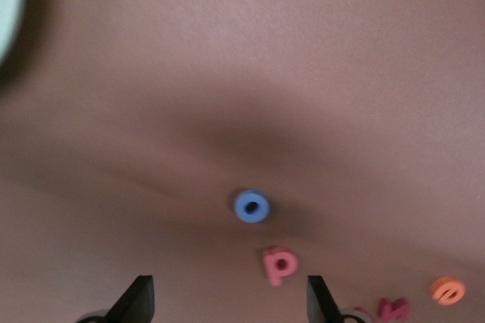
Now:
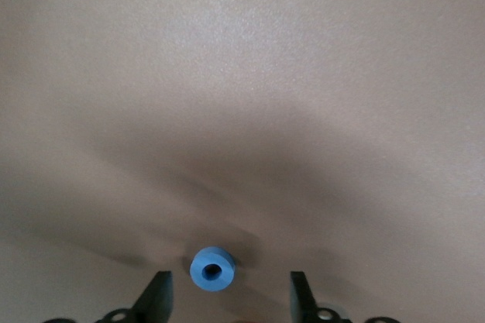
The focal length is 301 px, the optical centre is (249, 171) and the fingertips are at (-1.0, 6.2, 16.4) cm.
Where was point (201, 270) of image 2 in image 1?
[243, 207]
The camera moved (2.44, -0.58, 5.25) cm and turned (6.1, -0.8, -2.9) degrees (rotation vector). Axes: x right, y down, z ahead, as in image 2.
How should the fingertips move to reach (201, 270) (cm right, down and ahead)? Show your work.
Same point in image 1: (243, 207)
Lens distortion: small
Without the rotation = (243, 207) rotated by (-6.1, 0.8, 2.9) degrees = (244, 240)
Parallax in x = 244 - 201 = 43 px
Pixels from centre = 244 - 249 = -5 px
Depth = (focal length * move right - pixels from centre * move ahead) / parallax = (301 * 2.44 - (-5) * 5.25) / 43 = (734.44 - (-26.25)) / 43 = 760.69 / 43 = 17.7 cm
Right of the camera = (x - centre x) * depth / focal length = (201 - 249) * 17.7 / 301 = -2.8 cm
Down from the camera = (y - centre y) * depth / focal length = (270 - 171) * 17.7 / 301 = 5.8 cm
Offset = (right, down, depth) - fingertips = (-2.8, 5.8, 17.7) - (-1.0, 6.2, 16.4) = (-1.8, -0.4, 1.3) cm
If I closed now, would that point be between the fingertips? maybe
